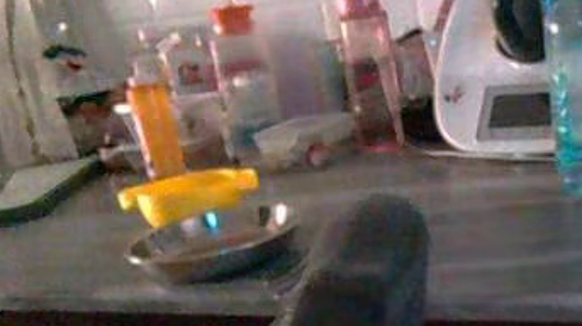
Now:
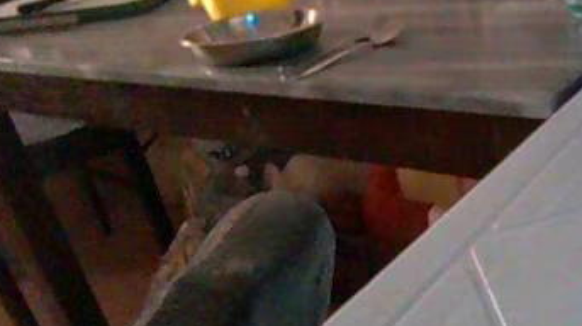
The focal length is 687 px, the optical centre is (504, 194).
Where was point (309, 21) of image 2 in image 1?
[278, 220]
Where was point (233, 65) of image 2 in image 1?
[195, 281]
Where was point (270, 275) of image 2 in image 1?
on the gripper
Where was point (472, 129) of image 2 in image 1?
out of view
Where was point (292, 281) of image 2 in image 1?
on the gripper
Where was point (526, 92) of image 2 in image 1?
out of view
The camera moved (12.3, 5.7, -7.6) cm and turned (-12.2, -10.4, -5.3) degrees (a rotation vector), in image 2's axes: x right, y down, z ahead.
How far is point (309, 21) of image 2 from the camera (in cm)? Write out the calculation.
In image 1: (278, 220)
Lens distortion: small
Without the rotation = (278, 220) rotated by (12.2, 10.4, 5.3) degrees = (413, 59)
Disparity in x = 413 - 309 = 104 px
Pixels from centre = 413 - 504 = -91 px
Depth = (focal length * move right - pixels from centre * move ahead) / disparity = (687 * 12.3 - (-91) * (-7.6)) / 104 = (8450.1 - 691.6) / 104 = 7758.5 / 104 = 74.6 cm
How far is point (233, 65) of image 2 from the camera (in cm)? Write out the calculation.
In image 1: (195, 281)
Lens distortion: small
Without the rotation = (195, 281) rotated by (12.2, 10.4, 5.3) degrees = (336, 111)
Disparity in x = 336 - 233 = 103 px
Pixels from centre = 336 - 504 = -168 px
Depth = (focal length * move right - pixels from centre * move ahead) / disparity = (687 * 12.3 - (-168) * (-7.6)) / 103 = (8450.1 - 1276.8) / 103 = 7173.3 / 103 = 69.6 cm
